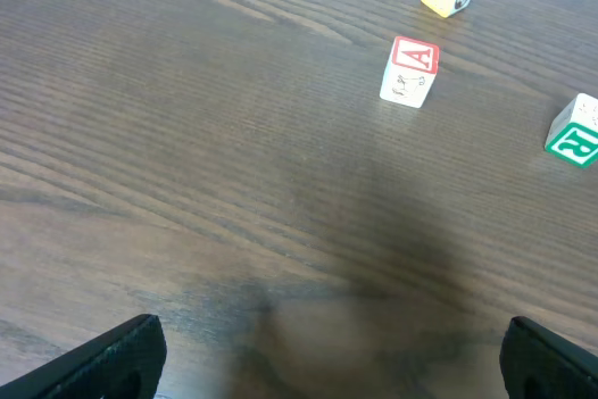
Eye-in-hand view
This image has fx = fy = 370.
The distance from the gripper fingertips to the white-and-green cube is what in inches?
~8.7 inches.
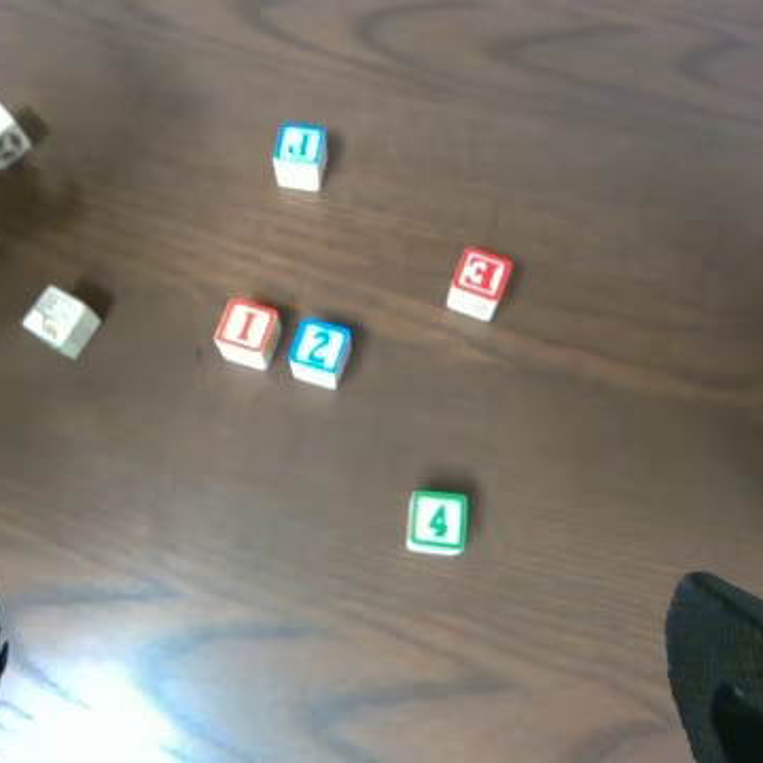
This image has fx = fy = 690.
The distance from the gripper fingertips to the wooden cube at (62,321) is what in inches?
~14.6 inches.
